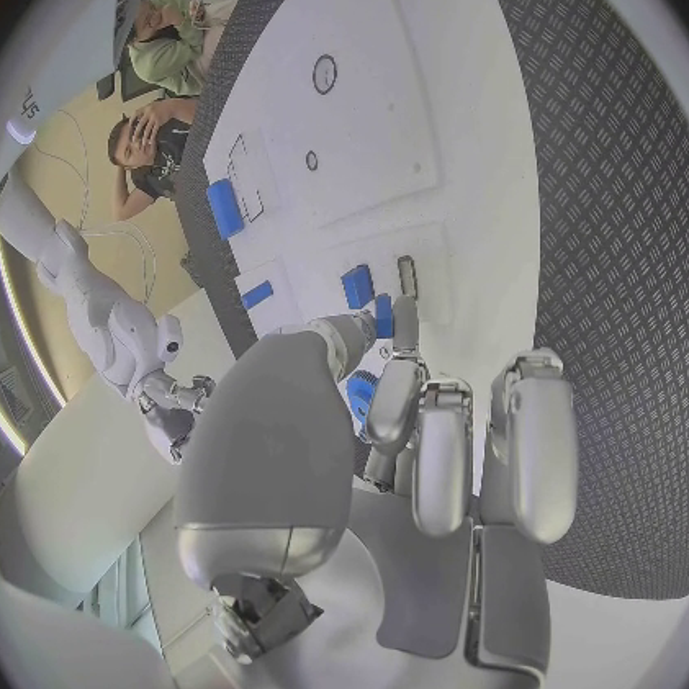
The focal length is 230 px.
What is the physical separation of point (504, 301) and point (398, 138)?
91mm

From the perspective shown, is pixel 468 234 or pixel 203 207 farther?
pixel 203 207

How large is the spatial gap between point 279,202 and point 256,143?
52 mm

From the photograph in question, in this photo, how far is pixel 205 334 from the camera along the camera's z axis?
4.375 ft

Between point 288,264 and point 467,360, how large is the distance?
18.4 cm

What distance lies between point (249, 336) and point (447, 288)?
0.426m

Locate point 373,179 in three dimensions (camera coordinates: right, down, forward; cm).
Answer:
(1.6, -7.8, 11.9)

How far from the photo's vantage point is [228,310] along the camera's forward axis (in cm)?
49.3

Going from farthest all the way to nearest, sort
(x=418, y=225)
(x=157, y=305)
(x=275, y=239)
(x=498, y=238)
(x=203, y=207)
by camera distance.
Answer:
(x=157, y=305)
(x=203, y=207)
(x=275, y=239)
(x=418, y=225)
(x=498, y=238)

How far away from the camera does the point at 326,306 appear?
210 millimetres

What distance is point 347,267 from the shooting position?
167mm

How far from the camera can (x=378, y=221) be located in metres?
0.133

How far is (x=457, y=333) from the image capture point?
0.428 ft

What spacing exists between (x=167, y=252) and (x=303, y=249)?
10.298 ft

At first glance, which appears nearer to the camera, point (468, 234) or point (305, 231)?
point (468, 234)

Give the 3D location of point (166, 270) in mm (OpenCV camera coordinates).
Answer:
(-2217, -766, 2239)

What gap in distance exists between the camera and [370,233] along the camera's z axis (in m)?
0.141

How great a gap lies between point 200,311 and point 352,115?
5.146 feet

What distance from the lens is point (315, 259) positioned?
19.2cm

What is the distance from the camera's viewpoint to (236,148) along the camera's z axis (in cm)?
17.5

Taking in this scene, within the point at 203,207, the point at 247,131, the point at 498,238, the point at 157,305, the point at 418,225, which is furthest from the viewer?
the point at 157,305

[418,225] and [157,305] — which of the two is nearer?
[418,225]

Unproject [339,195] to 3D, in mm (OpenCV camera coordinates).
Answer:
(-4, -82, 141)
